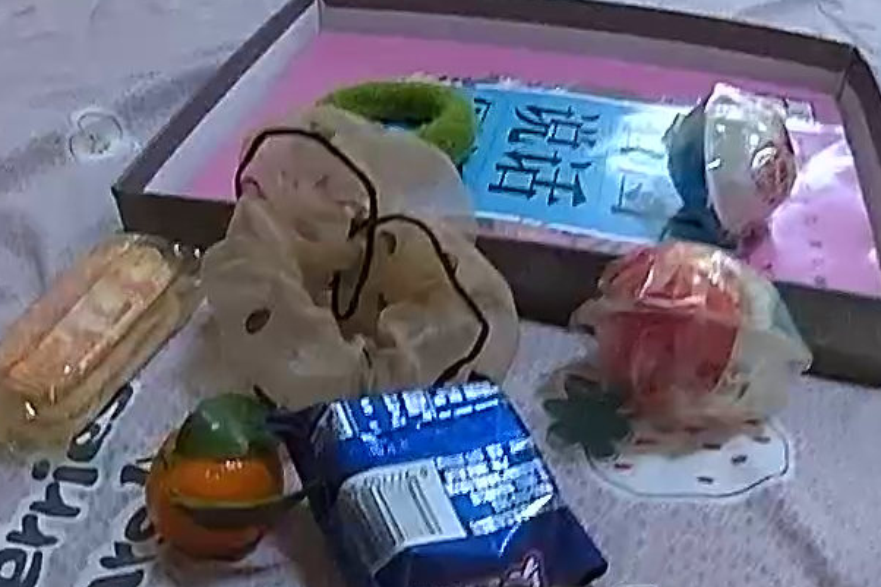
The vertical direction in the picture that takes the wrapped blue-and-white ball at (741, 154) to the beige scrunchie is down.
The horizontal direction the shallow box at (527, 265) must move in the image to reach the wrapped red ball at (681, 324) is right.
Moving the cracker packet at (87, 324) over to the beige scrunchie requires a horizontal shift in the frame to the right.
